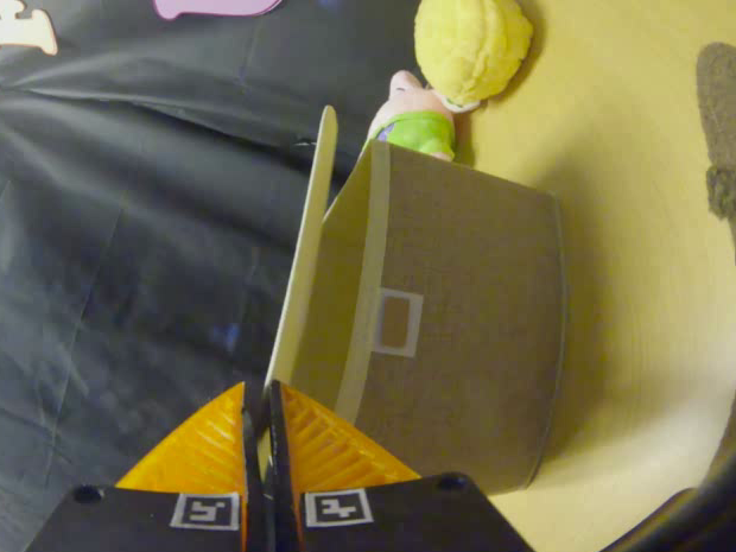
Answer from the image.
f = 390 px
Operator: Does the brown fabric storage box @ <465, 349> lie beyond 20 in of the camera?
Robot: no
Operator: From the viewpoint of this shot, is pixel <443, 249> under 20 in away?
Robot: yes
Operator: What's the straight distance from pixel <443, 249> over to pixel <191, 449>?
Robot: 7.1 in
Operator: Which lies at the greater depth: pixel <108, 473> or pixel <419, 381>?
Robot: pixel <108, 473>
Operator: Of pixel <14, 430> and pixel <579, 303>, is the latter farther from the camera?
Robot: no
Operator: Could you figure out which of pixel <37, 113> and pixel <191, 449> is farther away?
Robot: pixel <37, 113>
